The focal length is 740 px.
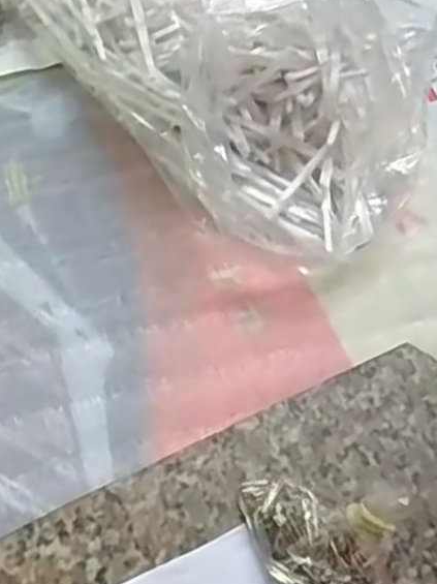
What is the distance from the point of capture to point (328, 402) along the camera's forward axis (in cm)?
32.4

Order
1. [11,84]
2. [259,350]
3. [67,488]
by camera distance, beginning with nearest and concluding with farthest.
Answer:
[67,488]
[259,350]
[11,84]

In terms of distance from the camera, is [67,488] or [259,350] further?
[259,350]

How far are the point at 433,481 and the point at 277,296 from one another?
0.114m

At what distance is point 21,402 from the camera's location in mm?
338

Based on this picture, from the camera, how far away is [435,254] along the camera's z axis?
0.398 meters

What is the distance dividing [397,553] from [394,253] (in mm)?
154

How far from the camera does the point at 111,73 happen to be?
0.371m

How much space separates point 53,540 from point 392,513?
12.5cm

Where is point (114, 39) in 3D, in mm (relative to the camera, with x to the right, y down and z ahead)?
(-56, -135, 386)

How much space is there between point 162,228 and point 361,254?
4.06 inches

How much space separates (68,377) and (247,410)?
84 millimetres

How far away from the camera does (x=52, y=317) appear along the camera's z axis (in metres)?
0.358

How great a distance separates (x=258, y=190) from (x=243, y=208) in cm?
1.5

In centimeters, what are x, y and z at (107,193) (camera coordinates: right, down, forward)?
(-6.0, -5.3, 39.8)

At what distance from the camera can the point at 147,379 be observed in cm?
34.8

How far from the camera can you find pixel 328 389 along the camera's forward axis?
0.327 m

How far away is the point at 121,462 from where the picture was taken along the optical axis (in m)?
0.331

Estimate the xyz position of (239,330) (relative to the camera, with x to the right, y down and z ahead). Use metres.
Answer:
(0.010, 0.018, 0.368)

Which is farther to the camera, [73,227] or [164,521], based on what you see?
[73,227]

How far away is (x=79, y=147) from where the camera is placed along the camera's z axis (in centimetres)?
41.0

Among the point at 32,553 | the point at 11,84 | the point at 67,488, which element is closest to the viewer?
the point at 32,553

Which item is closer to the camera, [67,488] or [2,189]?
[67,488]
